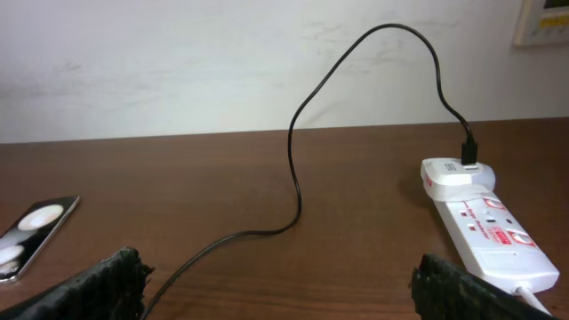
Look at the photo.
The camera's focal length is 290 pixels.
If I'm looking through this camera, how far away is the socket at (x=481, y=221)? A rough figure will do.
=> ~298 millimetres
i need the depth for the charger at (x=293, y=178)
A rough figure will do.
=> ~446 millimetres
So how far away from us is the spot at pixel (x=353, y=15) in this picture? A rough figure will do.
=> ~511 millimetres
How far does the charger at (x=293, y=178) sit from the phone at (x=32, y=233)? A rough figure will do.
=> ~374 millimetres
